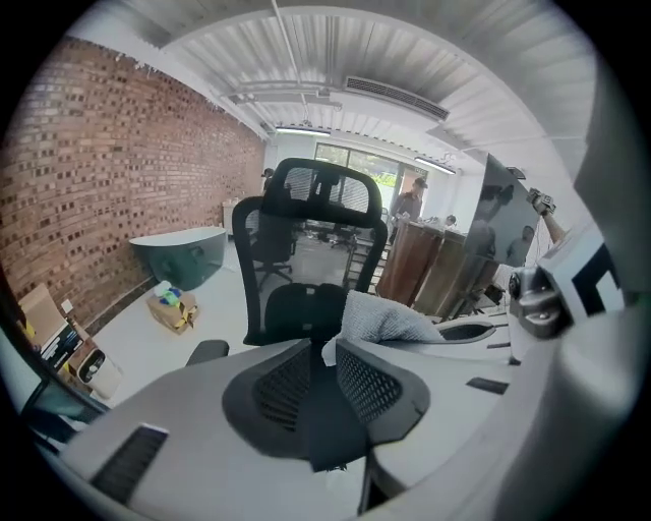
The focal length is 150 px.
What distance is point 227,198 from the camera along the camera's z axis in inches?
89.57

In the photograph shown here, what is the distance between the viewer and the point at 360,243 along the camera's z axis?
1.559ft

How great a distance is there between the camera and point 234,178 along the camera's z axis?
7.677 feet

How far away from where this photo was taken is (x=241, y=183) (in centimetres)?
260.3

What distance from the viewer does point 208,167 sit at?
5.471 ft

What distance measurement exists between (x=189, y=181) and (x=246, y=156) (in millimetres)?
1516

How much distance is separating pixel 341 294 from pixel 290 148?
13.854 ft

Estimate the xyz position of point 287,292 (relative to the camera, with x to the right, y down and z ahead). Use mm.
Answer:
(-123, 118, 481)

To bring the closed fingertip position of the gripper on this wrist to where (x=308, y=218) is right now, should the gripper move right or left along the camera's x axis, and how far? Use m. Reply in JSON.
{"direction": "left", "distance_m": 0.054}

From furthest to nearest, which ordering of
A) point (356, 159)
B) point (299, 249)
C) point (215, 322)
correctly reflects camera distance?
point (356, 159) > point (215, 322) > point (299, 249)

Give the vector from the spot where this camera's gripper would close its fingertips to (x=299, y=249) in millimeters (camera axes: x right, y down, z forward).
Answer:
(-85, -72, 339)

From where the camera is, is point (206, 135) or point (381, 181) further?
point (381, 181)

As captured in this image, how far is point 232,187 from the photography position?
2.357m

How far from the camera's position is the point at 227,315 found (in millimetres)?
1096

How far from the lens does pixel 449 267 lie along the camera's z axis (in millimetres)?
1166

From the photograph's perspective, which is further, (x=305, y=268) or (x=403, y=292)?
(x=403, y=292)

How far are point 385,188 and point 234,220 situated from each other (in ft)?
14.165

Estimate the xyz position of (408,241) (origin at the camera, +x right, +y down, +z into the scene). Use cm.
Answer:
(71.5, -12.5, 122.5)

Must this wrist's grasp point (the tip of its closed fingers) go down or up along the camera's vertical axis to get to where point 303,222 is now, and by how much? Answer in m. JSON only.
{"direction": "up", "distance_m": 0.148}

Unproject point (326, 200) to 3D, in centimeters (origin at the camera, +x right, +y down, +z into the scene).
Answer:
(0.2, -15.3, 40.9)

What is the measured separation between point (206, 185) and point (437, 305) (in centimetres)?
324.4

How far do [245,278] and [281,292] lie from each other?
121mm

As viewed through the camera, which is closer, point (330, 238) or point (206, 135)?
point (330, 238)

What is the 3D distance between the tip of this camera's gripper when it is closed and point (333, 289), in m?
0.403

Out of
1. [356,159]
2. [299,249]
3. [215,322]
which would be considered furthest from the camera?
[356,159]

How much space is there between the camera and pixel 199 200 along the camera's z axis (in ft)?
5.510

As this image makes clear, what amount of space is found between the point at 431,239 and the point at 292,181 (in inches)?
50.05
